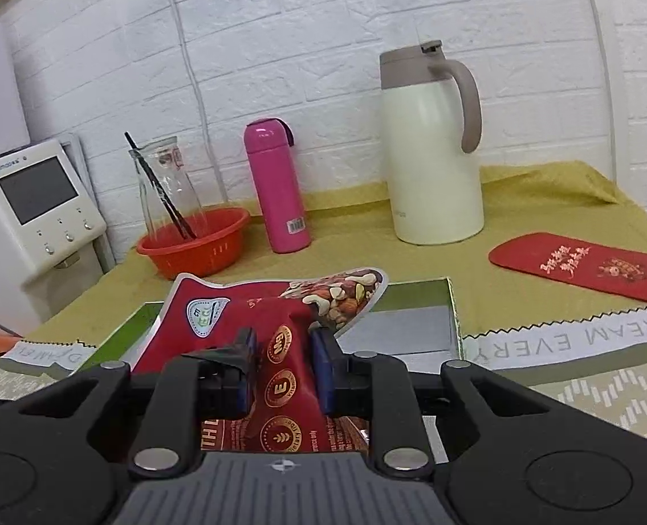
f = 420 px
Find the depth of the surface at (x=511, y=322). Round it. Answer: Approx. 0.36m.
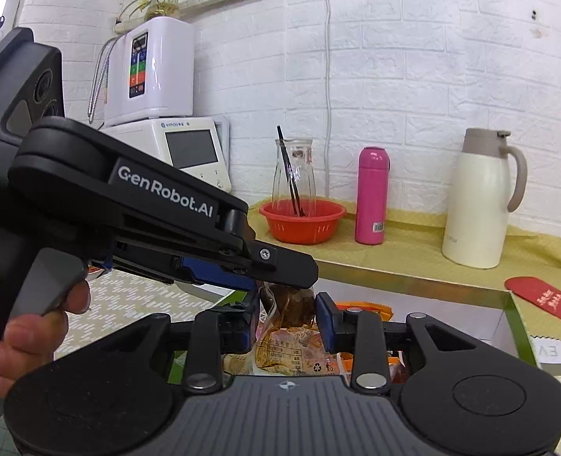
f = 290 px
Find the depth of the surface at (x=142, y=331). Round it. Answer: Approx. 0.08m.
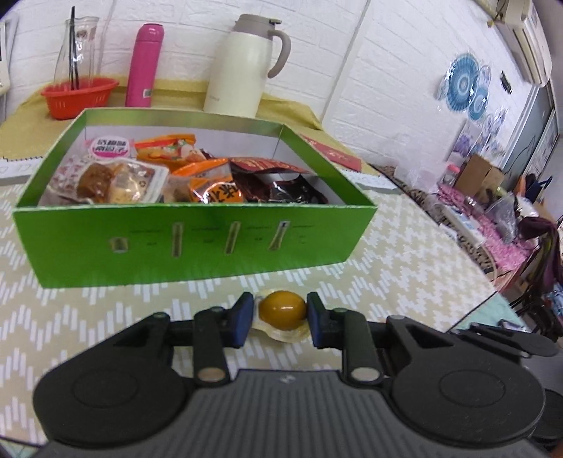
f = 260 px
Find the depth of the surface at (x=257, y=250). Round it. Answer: Approx. 0.19m.
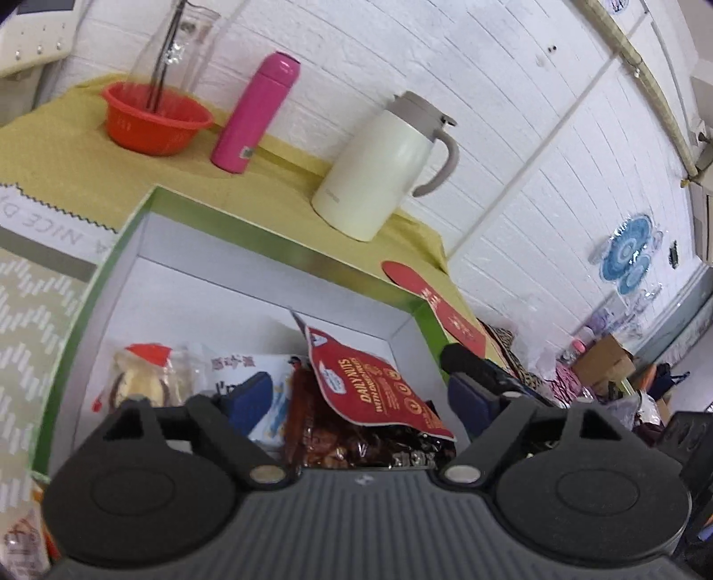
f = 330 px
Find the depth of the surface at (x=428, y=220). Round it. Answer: Approx. 0.72m.
